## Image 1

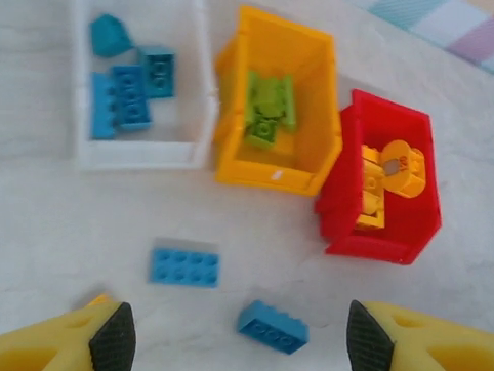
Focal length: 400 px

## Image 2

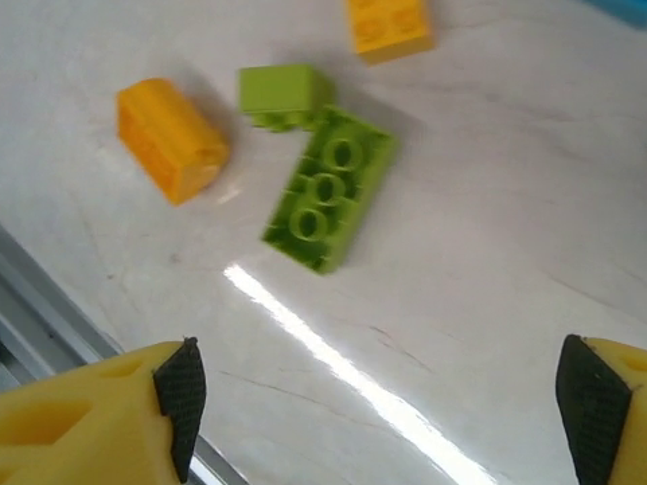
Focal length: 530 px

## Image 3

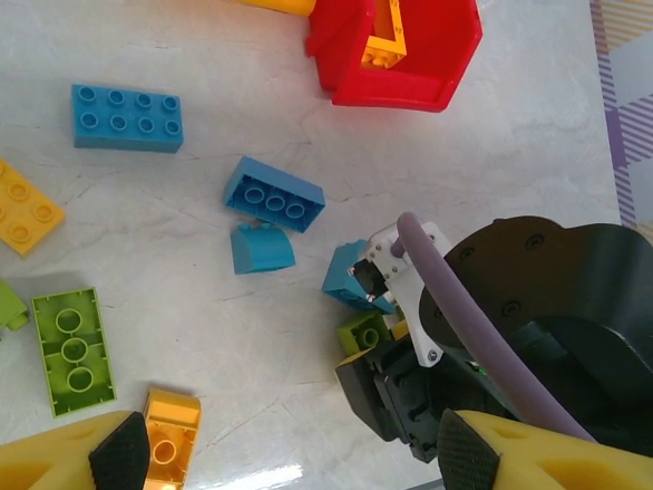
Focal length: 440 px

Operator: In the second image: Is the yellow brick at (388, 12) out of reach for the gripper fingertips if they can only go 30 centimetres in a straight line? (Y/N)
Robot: N
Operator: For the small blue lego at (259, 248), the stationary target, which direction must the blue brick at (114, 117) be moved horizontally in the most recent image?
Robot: right
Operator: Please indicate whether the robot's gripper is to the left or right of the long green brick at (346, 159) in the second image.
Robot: right
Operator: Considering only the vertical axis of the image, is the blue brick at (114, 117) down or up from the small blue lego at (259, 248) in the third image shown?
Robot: up
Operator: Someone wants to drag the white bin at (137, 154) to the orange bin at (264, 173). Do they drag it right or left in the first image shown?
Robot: right
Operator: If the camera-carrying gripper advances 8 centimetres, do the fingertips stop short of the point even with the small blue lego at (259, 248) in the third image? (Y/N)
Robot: Y
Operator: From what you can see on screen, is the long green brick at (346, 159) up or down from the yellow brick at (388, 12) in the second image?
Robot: down
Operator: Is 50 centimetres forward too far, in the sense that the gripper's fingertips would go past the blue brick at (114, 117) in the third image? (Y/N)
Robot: Y
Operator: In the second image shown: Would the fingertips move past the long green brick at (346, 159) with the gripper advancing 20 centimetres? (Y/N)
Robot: Y
